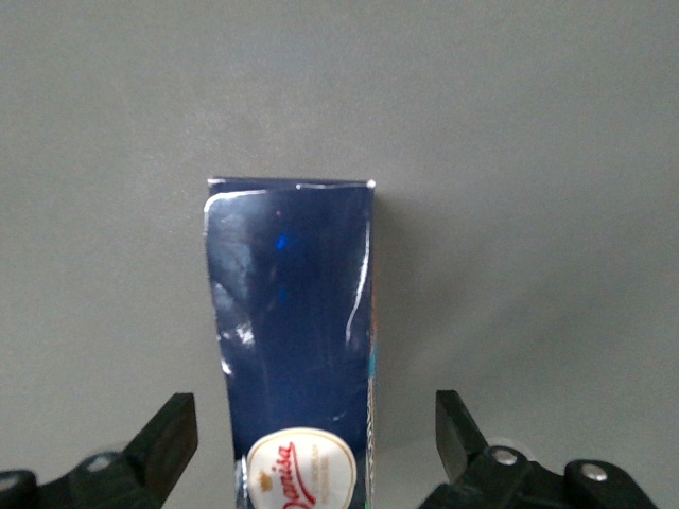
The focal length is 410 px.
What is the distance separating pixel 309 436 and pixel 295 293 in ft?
0.13

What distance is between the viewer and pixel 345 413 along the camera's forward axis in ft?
0.36

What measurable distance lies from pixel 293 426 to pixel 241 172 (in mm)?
97

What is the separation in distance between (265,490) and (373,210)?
10.3 centimetres

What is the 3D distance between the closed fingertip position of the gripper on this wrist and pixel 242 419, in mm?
54

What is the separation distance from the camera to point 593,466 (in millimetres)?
95

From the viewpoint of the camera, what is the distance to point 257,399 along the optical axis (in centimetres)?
11.1

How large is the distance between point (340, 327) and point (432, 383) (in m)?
0.08

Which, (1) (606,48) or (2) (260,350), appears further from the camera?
(1) (606,48)

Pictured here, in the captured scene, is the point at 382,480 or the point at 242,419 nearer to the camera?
the point at 242,419

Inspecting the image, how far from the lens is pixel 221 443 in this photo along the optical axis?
0.588 ft

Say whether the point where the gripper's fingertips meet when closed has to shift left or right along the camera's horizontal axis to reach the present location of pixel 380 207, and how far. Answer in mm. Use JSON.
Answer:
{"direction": "right", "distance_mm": 27}

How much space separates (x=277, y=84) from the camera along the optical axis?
0.507 feet

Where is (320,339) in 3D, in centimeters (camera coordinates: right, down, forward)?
(-0.6, 2.1, 10.7)

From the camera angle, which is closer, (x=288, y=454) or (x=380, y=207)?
(x=288, y=454)

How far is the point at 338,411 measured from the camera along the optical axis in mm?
110

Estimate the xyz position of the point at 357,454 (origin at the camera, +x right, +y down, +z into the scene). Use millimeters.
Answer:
(4, 54, 113)

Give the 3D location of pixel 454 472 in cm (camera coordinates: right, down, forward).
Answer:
(3.2, 6.1, 11.8)

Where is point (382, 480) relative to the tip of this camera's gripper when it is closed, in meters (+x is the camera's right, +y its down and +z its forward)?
(0.030, 0.044, 0.016)

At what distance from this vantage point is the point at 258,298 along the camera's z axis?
0.347 ft

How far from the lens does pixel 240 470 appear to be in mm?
117

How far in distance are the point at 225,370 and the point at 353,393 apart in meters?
0.04

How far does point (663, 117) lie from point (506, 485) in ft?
0.47

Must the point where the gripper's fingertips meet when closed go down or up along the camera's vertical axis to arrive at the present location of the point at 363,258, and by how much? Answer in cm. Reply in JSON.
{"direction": "up", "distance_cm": 5.3}

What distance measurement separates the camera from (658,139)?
0.501 feet
